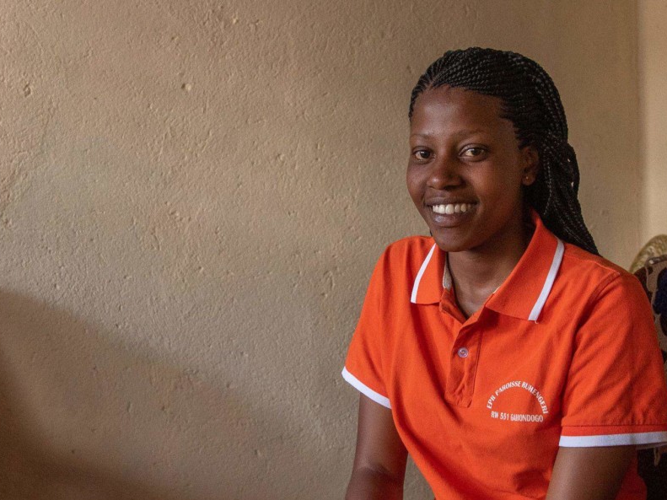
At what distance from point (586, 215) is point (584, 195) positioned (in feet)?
0.18

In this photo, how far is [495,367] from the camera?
123cm

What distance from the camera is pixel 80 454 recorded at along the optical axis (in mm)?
1652

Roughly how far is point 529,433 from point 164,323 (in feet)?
2.82

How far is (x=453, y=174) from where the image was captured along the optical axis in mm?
1230

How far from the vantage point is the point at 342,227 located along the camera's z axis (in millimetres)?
1780

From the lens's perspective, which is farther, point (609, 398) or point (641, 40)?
point (641, 40)

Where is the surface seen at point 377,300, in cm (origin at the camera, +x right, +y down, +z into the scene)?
(9, 10, 145)

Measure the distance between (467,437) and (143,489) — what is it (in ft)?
2.75

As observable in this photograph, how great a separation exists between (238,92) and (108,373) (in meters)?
0.69

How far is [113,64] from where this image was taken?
158cm

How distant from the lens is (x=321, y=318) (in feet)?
5.85

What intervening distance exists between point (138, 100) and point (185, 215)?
26 centimetres

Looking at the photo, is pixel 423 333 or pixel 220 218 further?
pixel 220 218

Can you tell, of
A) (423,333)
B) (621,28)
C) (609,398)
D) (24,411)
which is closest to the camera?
(609,398)

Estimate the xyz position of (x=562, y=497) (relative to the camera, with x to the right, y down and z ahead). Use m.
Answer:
(0.35, 0.38, 1.12)

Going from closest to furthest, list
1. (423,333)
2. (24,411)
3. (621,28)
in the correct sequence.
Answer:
1. (423,333)
2. (24,411)
3. (621,28)

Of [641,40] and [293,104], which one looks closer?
[293,104]

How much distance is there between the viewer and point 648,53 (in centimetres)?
203

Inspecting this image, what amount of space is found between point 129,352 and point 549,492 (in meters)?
0.95

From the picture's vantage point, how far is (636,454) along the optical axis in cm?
125

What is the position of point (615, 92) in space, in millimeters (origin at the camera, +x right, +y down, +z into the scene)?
(787, -439, 2051)

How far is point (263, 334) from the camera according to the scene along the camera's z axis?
1743 millimetres
